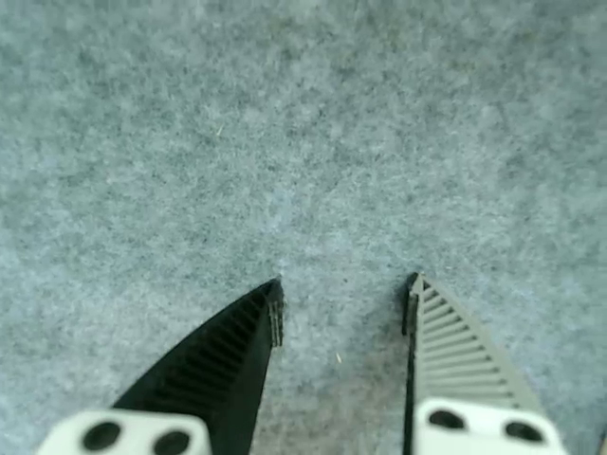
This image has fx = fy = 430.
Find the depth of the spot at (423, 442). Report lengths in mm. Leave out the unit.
67

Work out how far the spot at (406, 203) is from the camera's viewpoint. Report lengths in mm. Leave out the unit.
143

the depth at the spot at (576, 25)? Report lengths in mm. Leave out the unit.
128

